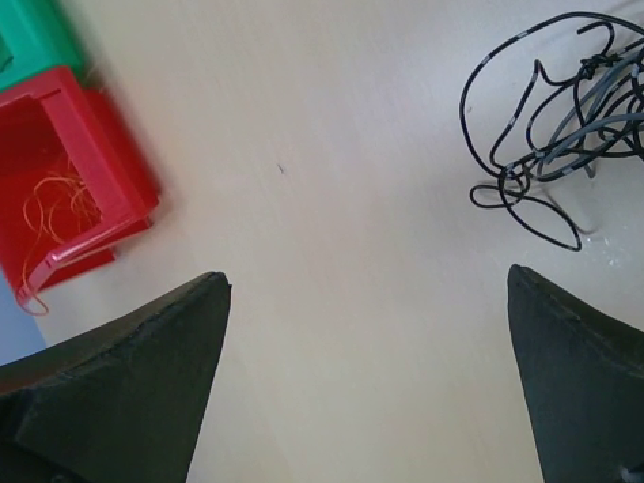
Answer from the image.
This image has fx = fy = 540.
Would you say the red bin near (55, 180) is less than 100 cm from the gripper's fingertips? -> Yes
